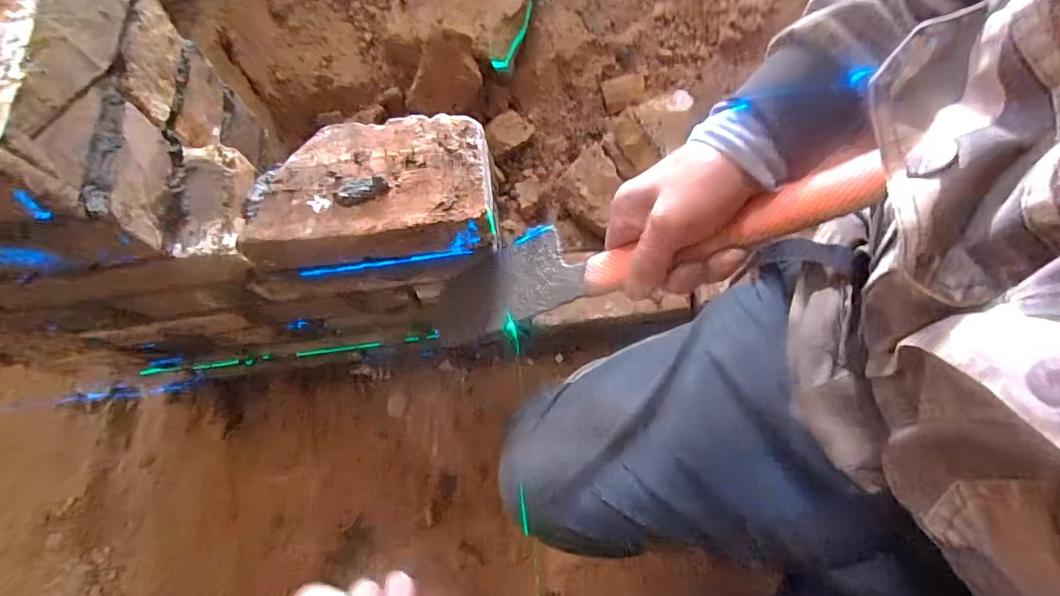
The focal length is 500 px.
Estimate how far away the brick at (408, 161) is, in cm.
43.0
